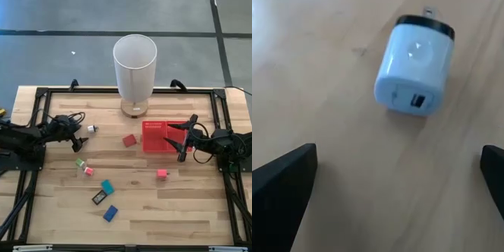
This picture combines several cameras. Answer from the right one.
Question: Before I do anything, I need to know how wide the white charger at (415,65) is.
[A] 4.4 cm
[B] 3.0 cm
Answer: B

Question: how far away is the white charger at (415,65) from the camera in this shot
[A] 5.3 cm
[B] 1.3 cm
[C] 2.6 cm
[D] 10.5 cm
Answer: D

